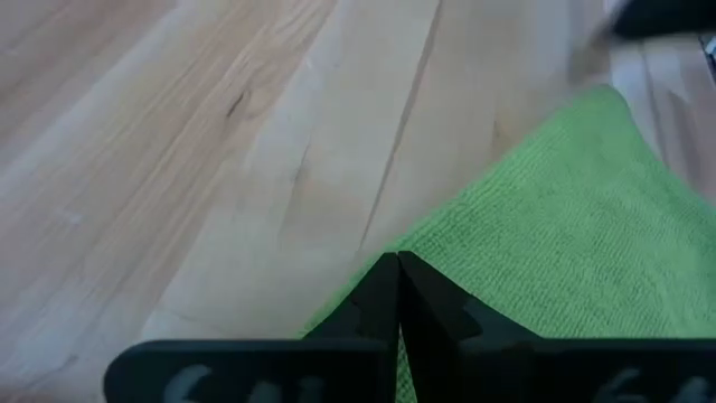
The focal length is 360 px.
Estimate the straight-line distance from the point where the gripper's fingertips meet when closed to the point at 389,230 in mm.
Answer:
12

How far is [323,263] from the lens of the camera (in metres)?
0.101

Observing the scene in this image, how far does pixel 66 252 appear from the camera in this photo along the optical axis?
0.079 m

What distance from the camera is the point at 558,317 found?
12.9 cm

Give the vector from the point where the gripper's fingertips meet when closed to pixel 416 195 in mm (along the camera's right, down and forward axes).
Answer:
(9, -22, 16)

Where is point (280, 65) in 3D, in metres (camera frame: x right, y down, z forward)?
(-0.028, -0.048, 0.124)

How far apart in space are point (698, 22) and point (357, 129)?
163mm

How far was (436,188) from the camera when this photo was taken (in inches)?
5.14

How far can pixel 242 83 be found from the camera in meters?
0.115

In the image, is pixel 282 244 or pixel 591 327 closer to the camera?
pixel 282 244

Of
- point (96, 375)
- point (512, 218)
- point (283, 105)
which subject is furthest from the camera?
point (512, 218)

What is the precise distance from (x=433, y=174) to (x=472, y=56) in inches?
3.18

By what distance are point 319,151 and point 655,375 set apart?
0.098 meters

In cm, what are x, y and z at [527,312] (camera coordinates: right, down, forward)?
(5.7, 3.7, 12.5)

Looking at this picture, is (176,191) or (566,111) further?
(566,111)

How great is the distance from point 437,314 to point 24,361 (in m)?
0.080

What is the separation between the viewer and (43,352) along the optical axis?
0.234 ft

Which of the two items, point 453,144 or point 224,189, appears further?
point 453,144

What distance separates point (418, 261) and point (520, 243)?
0.197 feet

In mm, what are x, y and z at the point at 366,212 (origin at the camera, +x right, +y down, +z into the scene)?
(2, 2, 113)

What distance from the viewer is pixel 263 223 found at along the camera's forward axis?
3.93 inches

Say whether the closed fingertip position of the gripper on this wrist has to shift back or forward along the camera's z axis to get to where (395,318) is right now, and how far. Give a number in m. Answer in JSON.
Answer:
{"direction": "back", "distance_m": 0.042}

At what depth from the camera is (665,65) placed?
0.282 m

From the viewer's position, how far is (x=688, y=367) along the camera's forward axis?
3.5 cm

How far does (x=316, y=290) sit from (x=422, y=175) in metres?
0.058

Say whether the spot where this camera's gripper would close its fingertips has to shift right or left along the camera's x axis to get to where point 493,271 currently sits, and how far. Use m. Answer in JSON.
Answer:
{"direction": "right", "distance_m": 0.036}

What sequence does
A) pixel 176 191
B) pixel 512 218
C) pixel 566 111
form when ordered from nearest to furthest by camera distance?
pixel 176 191
pixel 512 218
pixel 566 111
